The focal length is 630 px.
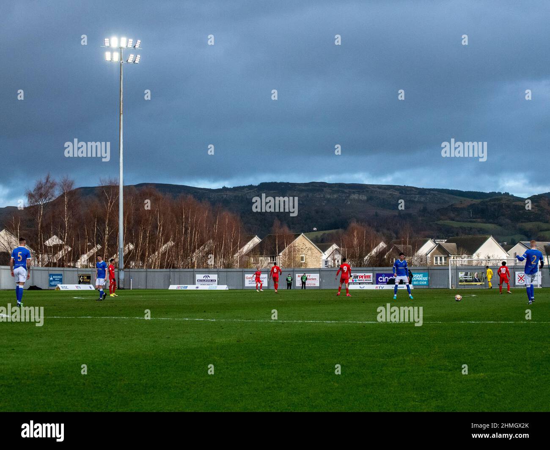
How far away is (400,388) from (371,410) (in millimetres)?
1074

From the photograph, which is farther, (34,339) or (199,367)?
(34,339)

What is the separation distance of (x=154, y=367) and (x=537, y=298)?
24.7 metres

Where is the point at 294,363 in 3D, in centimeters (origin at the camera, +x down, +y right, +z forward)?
(199, 28, 903)

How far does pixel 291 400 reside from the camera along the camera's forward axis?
674cm

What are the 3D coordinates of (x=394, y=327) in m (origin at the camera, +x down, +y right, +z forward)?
(2.30, 2.67, 14.16)

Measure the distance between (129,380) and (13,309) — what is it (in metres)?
14.9

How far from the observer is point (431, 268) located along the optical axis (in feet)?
207

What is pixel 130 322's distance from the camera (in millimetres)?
16281

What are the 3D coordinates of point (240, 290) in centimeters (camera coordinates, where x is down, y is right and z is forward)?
(596, -316, 5769)

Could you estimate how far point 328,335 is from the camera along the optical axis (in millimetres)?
12648

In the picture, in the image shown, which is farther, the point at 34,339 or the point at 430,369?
the point at 34,339

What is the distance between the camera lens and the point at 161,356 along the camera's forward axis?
9.80m

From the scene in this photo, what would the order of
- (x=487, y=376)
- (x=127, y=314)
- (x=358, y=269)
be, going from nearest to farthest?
(x=487, y=376) < (x=127, y=314) < (x=358, y=269)

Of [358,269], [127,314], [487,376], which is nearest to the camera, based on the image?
[487,376]

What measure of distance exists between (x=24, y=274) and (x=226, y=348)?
13033 millimetres

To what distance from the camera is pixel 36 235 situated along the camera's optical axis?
7962 cm

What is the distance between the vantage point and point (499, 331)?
12.9 metres

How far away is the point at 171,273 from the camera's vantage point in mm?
69062

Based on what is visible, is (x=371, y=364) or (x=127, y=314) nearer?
(x=371, y=364)

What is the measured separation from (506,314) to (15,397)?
14.9 meters

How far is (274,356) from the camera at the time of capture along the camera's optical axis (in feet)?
31.9

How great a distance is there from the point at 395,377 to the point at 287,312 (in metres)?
12.2
